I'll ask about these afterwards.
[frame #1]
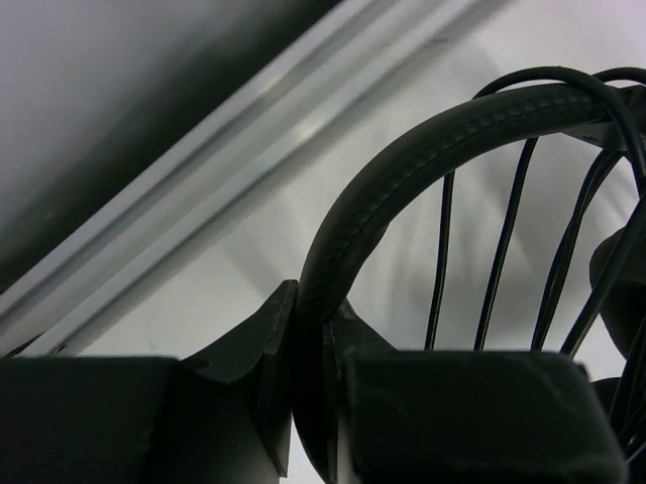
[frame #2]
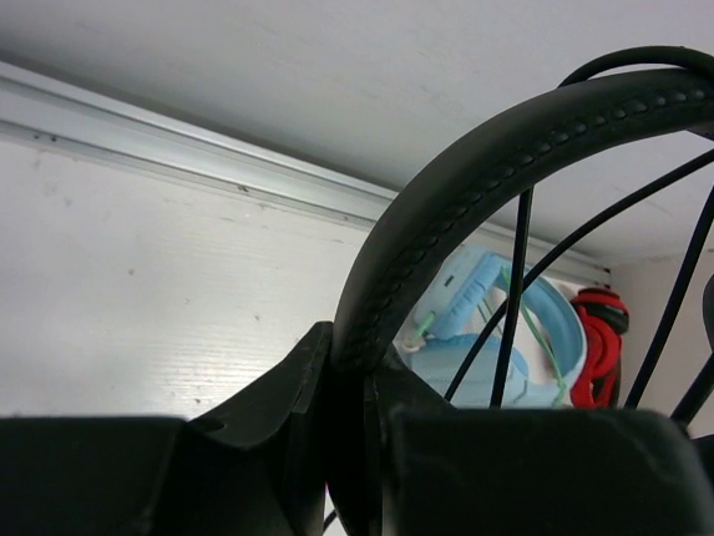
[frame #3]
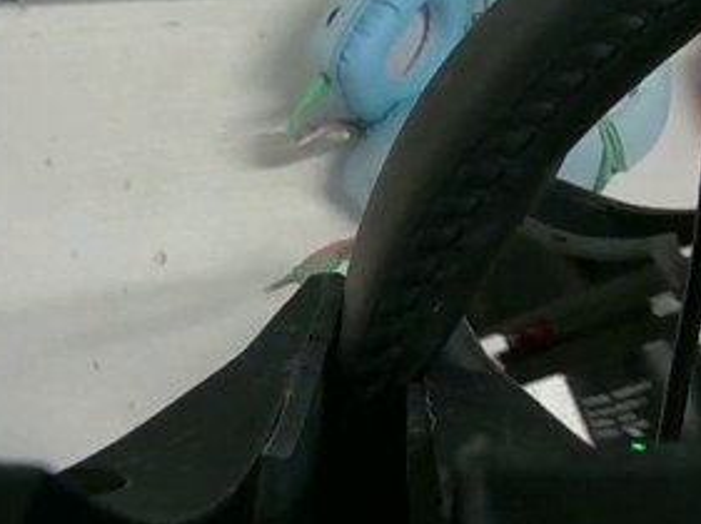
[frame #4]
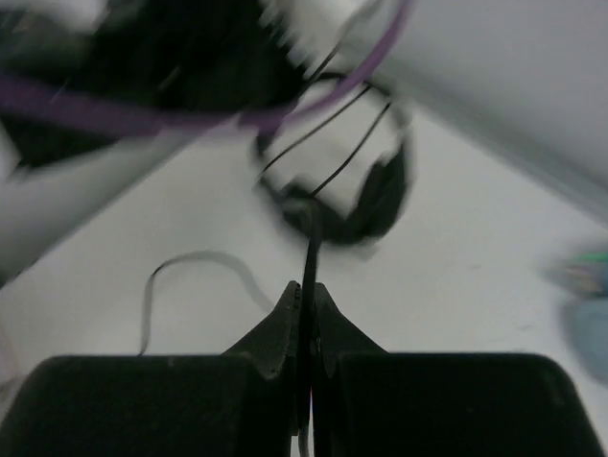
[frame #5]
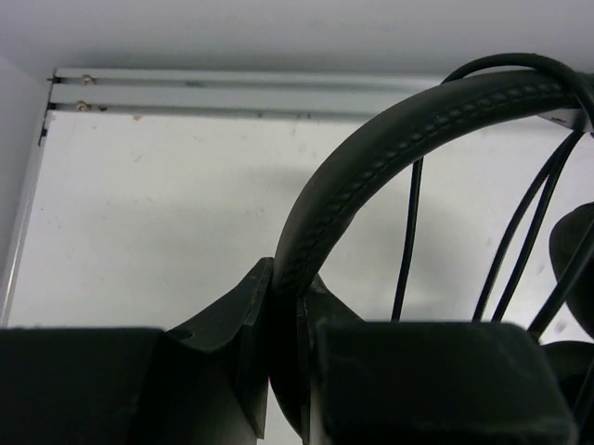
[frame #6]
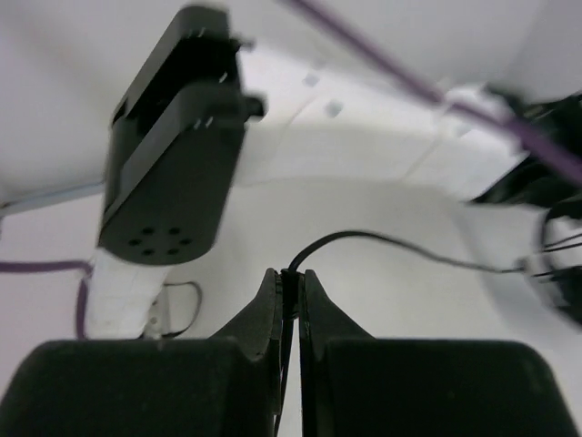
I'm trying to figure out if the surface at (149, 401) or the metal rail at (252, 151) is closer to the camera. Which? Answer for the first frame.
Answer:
surface at (149, 401)
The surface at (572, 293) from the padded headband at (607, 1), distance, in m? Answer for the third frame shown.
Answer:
0.264
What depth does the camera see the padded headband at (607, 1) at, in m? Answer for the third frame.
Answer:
0.092
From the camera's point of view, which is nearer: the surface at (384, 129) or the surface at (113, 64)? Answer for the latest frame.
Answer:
surface at (384, 129)
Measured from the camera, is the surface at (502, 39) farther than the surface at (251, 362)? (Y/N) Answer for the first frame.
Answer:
Y.
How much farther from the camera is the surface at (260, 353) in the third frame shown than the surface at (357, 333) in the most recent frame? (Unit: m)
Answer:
0.031
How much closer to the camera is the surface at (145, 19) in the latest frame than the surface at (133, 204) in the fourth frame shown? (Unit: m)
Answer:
0.129
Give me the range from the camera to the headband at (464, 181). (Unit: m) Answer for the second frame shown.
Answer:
0.097
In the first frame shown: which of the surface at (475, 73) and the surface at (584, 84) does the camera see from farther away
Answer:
surface at (475, 73)
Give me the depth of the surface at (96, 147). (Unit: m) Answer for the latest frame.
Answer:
0.626
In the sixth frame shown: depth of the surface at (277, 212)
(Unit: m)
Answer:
0.621
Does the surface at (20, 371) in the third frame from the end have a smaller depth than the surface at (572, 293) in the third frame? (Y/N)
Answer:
N.
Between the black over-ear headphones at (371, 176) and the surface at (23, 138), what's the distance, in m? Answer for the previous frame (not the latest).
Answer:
0.465
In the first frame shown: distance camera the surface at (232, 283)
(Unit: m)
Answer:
0.215
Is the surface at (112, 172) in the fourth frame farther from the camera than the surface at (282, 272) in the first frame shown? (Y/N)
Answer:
Y.
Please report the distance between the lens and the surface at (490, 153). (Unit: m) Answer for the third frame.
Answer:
0.098
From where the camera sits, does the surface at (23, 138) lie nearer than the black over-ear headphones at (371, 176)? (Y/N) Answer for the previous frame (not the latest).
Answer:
N.
